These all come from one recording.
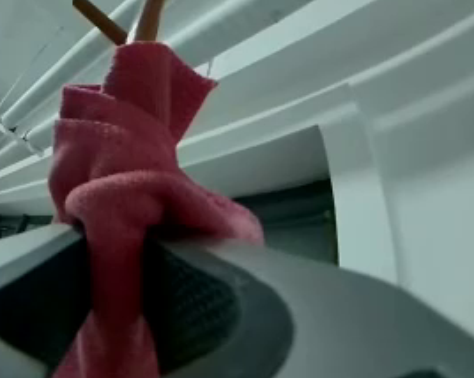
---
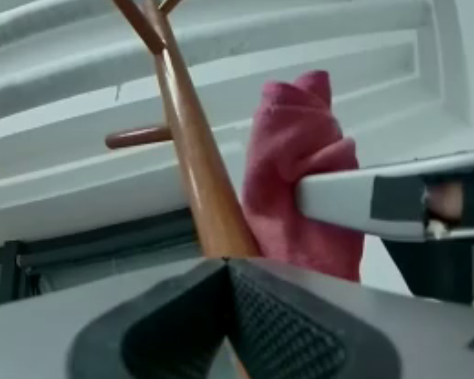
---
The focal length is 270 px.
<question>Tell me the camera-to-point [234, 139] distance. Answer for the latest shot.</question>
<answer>33.0 inches</answer>
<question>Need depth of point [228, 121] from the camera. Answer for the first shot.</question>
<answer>35.8 inches</answer>
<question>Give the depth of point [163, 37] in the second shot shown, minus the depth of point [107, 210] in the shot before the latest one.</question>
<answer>6.1 inches</answer>
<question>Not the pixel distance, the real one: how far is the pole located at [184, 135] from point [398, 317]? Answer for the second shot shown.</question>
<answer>6.2 inches</answer>
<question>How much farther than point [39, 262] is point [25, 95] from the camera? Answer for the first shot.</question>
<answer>30.5 inches</answer>
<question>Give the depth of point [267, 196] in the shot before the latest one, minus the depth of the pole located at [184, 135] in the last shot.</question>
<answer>32.2 inches</answer>
